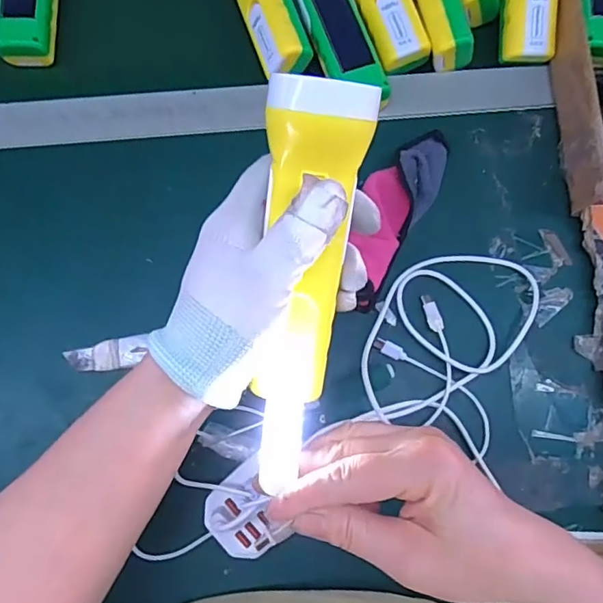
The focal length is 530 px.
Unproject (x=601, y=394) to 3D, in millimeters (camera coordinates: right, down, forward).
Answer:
(225, 69, 394)

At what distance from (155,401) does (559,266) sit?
1.076ft

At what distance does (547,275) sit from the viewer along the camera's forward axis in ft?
1.365

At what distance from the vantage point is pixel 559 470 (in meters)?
0.385

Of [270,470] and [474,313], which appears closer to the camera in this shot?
[270,470]

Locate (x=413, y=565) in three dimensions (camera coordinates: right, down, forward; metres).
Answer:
(0.051, 0.120, 0.240)

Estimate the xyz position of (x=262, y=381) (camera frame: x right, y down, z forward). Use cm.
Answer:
(-2.1, 4.3, 28.3)

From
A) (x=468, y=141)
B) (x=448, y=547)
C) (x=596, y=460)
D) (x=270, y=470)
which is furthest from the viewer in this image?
(x=468, y=141)

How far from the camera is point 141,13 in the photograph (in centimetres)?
56.9

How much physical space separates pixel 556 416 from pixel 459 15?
32.5cm

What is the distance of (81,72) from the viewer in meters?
0.519

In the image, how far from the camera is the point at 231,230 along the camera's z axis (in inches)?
10.12

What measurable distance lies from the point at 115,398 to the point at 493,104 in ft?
1.271

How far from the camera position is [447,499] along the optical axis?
240 mm

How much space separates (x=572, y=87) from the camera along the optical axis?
0.416m

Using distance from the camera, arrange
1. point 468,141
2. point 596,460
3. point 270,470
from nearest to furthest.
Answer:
1. point 270,470
2. point 596,460
3. point 468,141

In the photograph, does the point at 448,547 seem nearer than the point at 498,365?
Yes

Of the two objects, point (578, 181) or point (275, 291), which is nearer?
point (275, 291)

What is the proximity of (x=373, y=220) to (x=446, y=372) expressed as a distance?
0.168 meters

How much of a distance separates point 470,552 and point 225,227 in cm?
18.9

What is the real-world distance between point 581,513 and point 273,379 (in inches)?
10.39

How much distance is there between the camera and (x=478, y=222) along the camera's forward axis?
0.425m

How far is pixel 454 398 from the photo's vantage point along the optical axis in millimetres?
393
